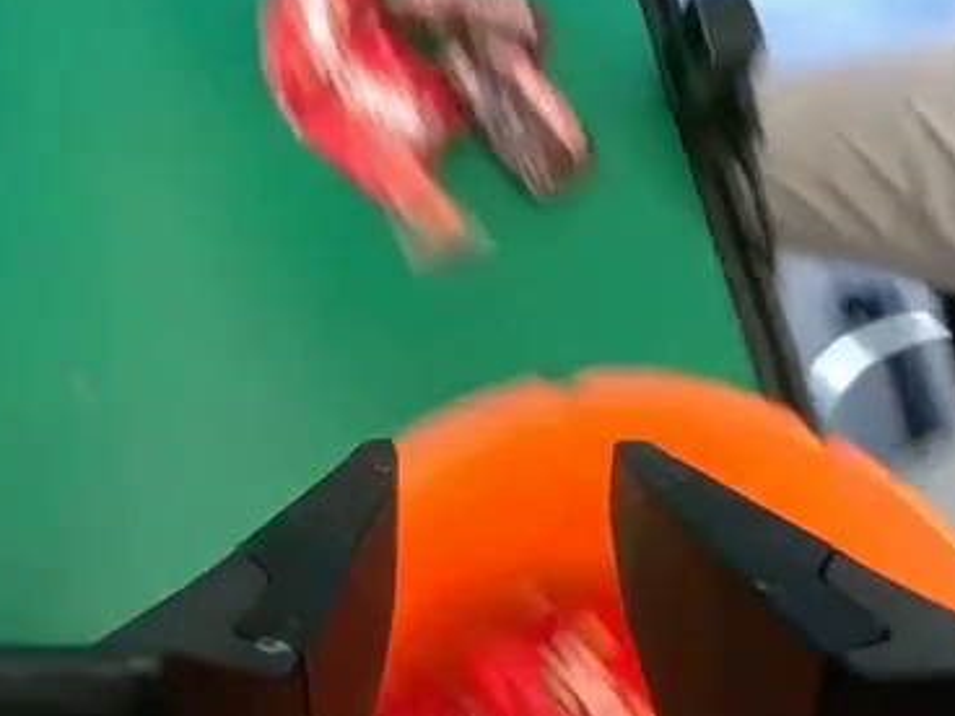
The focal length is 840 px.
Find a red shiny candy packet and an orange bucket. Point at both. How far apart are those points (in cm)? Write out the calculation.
Red shiny candy packet: pixel (367, 99), depth ≈ 39.5 cm
Orange bucket: pixel (504, 460), depth ≈ 20.5 cm
Gap in the image plane ≈ 14.7 cm
Depth gap = 39.5 - 20.5 = 19.0 cm
Distance = sqrt(gap in the image plane^2 + depth gap^2) = sqrt(14.7^2 + 19.0^2) = 24.0 cm
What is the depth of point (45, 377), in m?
0.354
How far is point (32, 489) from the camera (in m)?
0.333
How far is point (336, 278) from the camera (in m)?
0.372
